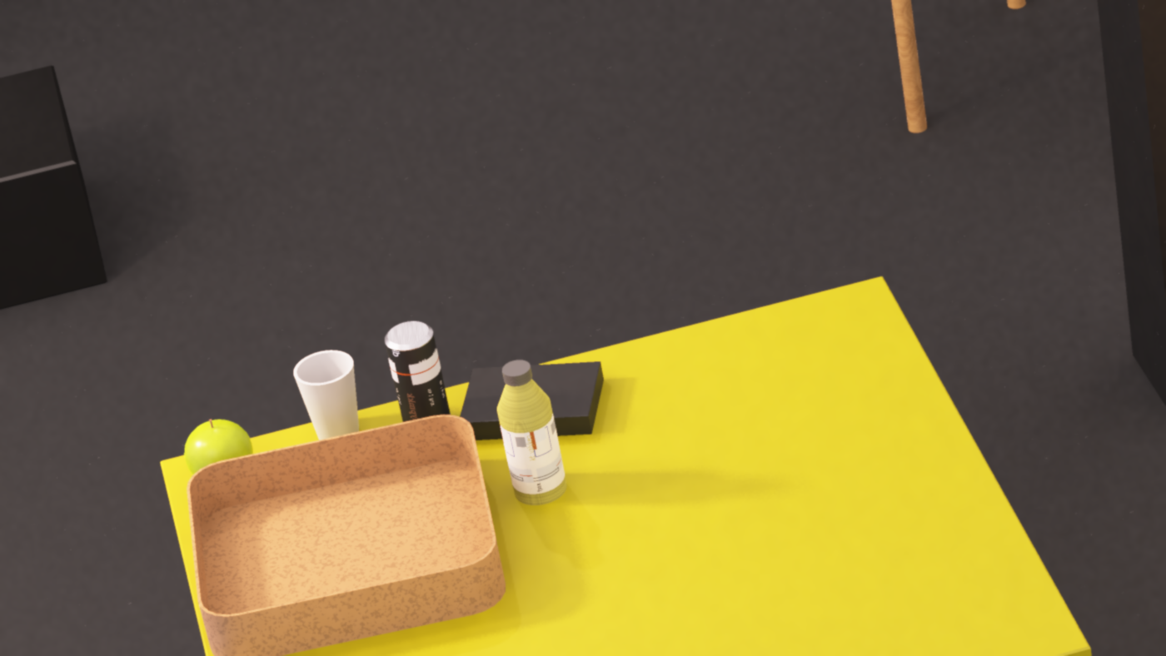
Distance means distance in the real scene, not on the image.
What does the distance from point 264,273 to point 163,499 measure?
0.562 metres

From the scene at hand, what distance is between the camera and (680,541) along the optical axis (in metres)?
4.142

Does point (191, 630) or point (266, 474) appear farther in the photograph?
point (191, 630)

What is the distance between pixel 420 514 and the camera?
425.1cm

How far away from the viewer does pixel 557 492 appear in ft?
13.900

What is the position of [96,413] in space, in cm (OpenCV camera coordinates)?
(-69.3, 12.2, 568.2)

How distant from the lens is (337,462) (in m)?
4.309

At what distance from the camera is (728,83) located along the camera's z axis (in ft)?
20.279

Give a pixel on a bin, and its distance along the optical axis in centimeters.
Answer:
[343, 539], 423.5 centimeters

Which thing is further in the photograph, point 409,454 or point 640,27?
point 640,27

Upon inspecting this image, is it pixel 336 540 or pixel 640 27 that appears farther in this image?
pixel 640 27

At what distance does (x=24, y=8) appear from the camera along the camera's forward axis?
677.0 centimetres

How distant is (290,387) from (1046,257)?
1085 mm

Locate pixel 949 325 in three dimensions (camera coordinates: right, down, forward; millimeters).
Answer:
(508, -3, 5525)

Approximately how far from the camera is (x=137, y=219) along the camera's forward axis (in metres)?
6.120

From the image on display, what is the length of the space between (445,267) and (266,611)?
6.069 ft

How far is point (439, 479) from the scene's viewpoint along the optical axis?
4299 millimetres

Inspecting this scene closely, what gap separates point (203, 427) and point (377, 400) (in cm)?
126.4

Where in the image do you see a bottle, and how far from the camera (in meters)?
[530,437], 4.188 meters
